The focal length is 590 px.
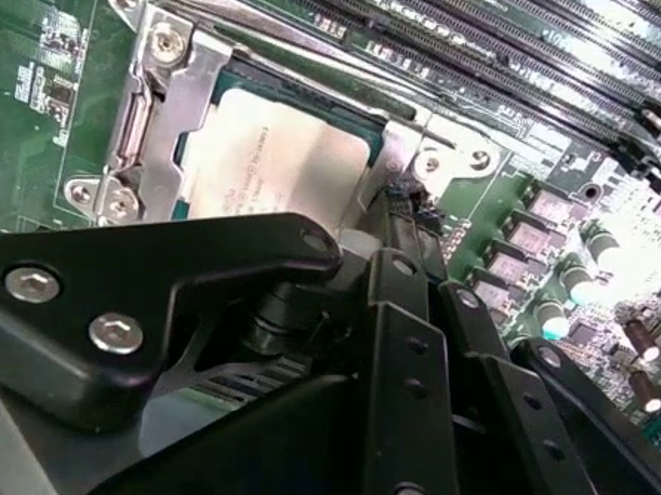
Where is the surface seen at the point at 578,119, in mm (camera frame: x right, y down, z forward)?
(62, -32, 144)

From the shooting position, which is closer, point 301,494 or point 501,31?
point 301,494

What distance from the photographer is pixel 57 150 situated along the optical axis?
0.161 meters

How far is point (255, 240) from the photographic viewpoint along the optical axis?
104mm

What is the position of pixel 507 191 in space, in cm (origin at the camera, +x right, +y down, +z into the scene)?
(4.8, -1.5, 15.7)

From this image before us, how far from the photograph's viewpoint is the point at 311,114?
0.144m

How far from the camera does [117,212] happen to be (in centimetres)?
16.2

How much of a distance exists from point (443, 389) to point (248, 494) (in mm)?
33

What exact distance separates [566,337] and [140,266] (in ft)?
0.459

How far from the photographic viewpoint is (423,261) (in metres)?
0.130

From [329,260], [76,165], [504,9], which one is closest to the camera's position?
[329,260]

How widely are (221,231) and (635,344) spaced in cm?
13.4

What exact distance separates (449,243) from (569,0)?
0.223ft

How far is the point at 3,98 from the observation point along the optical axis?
155mm

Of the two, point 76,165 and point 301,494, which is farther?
point 76,165

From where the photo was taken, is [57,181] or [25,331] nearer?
[25,331]

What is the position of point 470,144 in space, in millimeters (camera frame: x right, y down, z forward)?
(36, -26, 150)

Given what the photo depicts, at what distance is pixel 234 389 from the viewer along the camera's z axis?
0.654ft

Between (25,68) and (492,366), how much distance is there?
133 mm

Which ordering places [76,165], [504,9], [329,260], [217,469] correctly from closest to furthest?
[217,469] < [329,260] < [504,9] < [76,165]

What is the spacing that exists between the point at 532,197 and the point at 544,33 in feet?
0.133

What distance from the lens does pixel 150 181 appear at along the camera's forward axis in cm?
15.6

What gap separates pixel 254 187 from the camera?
153 millimetres
